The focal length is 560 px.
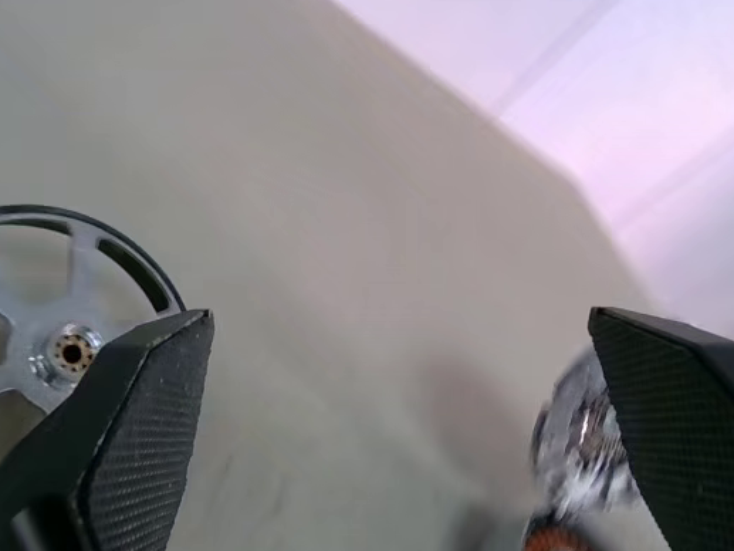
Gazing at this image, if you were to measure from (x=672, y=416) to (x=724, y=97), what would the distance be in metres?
1.044

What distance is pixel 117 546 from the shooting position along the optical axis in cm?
6.1

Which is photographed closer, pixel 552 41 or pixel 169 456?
pixel 169 456

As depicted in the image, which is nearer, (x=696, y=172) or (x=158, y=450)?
(x=158, y=450)

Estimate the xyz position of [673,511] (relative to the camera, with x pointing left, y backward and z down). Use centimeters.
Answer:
(-4.3, -7.9, 3.3)

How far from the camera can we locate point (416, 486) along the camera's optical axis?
235mm

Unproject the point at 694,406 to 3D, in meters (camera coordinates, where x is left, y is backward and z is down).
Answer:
(-0.043, -0.075, 0.017)

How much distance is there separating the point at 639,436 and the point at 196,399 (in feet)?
0.235

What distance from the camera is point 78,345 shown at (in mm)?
137

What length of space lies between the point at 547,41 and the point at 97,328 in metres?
0.822

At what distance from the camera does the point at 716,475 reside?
7.1 centimetres

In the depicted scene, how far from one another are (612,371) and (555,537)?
0.165 metres

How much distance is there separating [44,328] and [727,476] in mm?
139

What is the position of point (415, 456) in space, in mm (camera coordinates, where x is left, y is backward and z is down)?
(-21, -246, 79)

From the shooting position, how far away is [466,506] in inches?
9.67

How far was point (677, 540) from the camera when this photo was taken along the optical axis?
0.078 metres

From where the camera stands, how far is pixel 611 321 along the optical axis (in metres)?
0.099

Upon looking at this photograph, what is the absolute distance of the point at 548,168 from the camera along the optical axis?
2.700 ft

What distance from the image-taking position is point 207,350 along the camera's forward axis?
10.2cm

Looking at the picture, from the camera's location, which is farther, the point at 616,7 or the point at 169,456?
the point at 616,7
